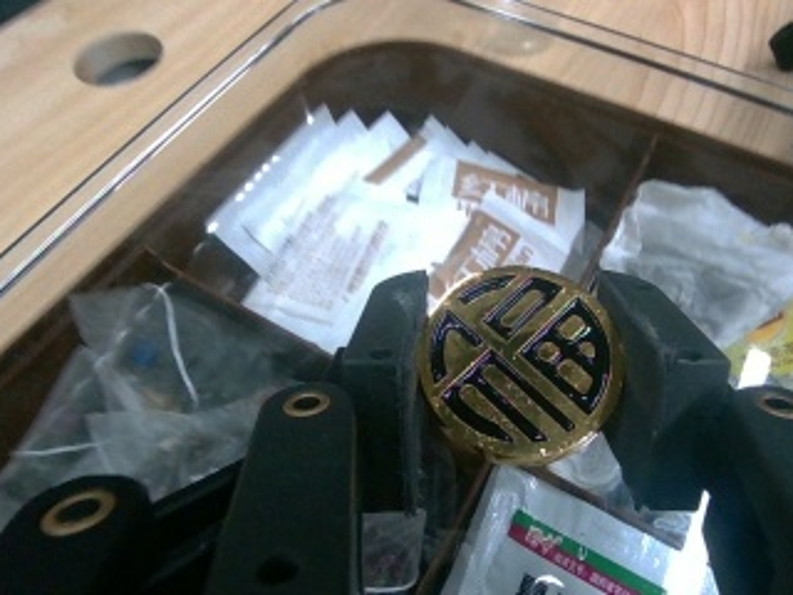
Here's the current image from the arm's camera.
Q: In the real world, how wide is the round gold-and-black disc? Answer in a sentence.
A: It's about 1.4 inches across.
